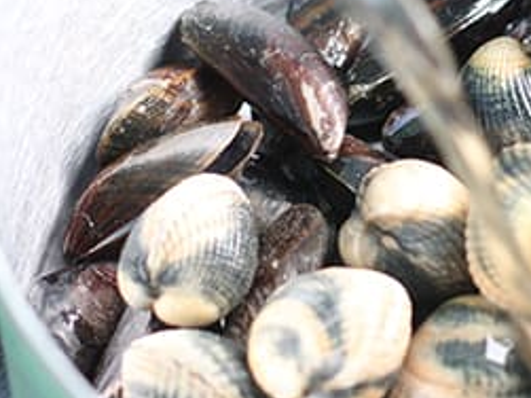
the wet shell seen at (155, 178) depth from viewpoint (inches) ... 17
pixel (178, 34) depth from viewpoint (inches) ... 19
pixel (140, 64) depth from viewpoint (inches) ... 19
